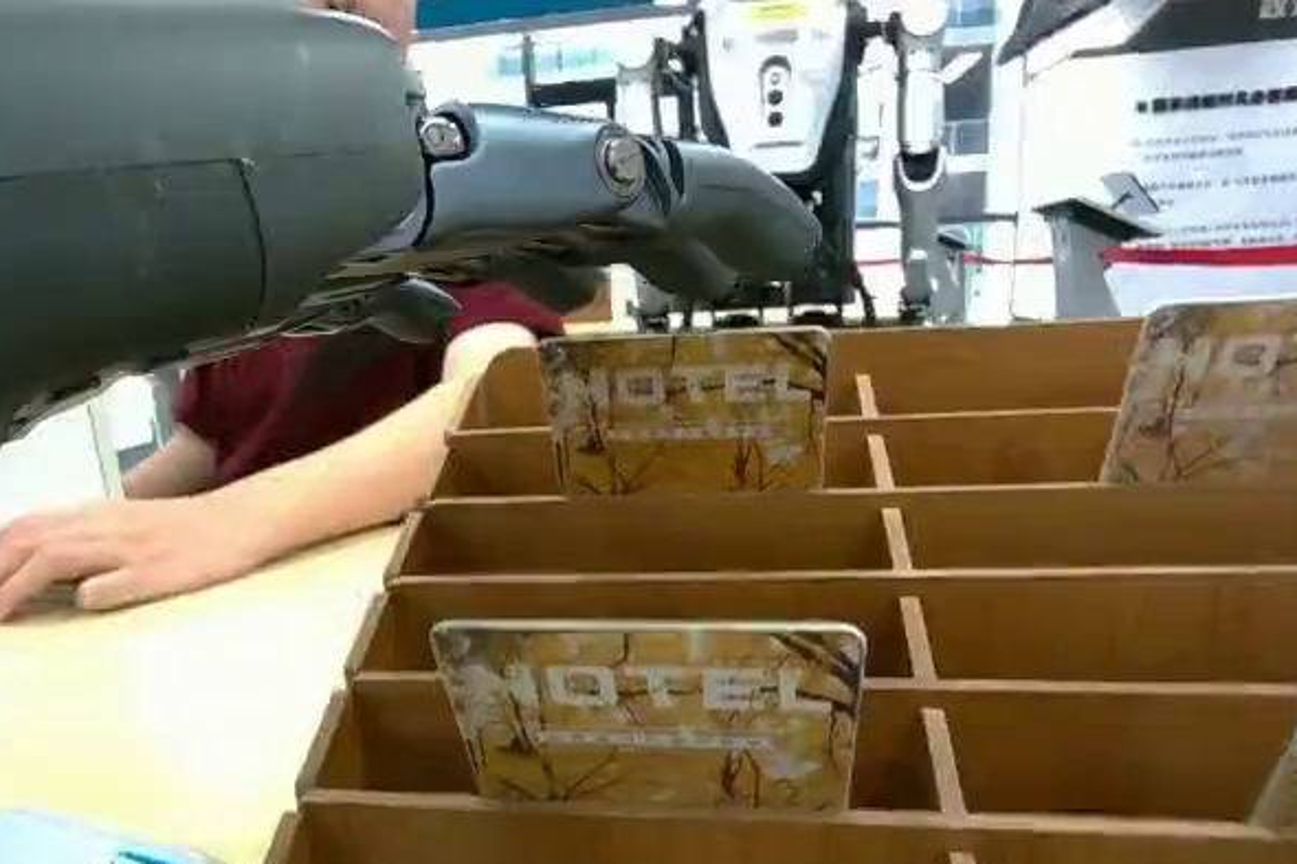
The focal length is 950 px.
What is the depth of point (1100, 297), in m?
2.30
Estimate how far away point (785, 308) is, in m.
1.76
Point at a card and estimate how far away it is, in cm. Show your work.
Location: (684, 412)
Opposite edges: (550, 419), (822, 408)
Size in pixels = √((822 − 550)² + (419 − 408)²) = 272 px
Physical size ≈ 5.4 cm
Depth = focal length × physical size ÷ size in pixels = 950 × 5.4 ÷ 272 = 18.9 cm
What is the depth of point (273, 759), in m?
0.31
